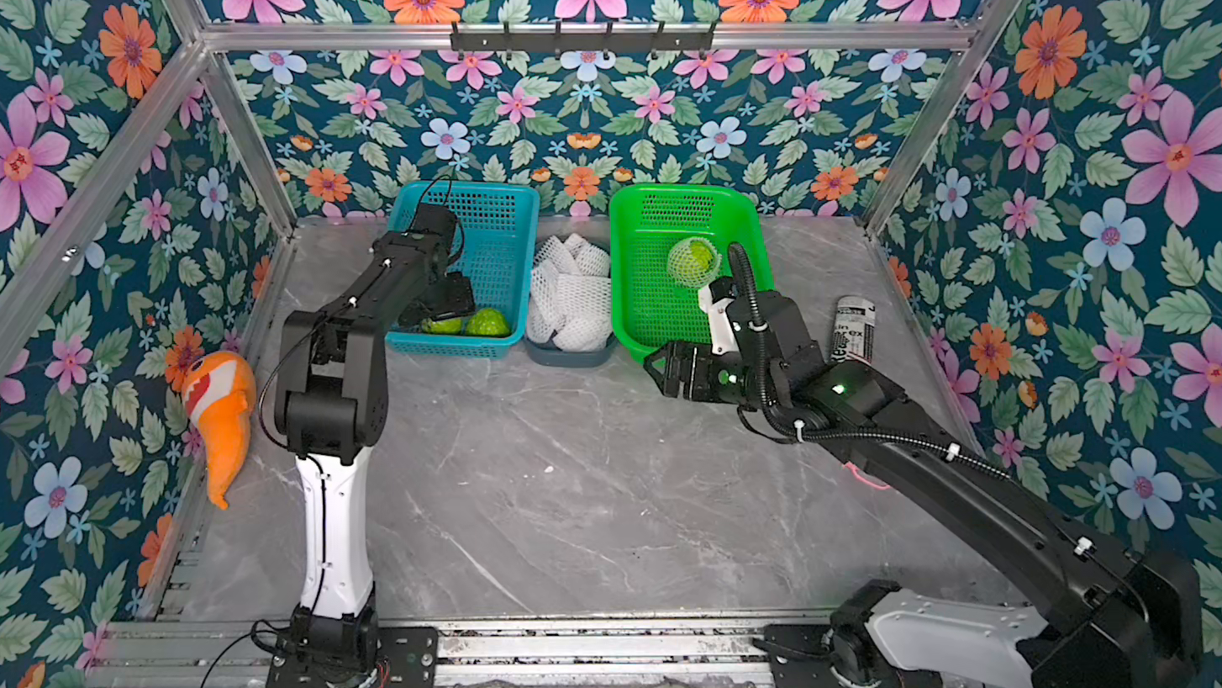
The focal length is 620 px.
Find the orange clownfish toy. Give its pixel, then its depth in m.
(221, 415), 0.884 m
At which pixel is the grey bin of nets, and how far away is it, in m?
(540, 355), 1.011 m
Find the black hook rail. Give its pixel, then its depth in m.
(557, 40), 0.935 m
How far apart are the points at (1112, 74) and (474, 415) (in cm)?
95.0
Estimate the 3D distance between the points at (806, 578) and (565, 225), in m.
0.72
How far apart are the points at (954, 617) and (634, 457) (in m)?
0.44
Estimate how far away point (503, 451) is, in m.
0.93
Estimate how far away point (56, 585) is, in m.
0.71
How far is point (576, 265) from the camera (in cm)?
106.4
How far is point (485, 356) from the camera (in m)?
1.01
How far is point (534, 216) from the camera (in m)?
1.10
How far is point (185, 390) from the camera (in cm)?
90.9
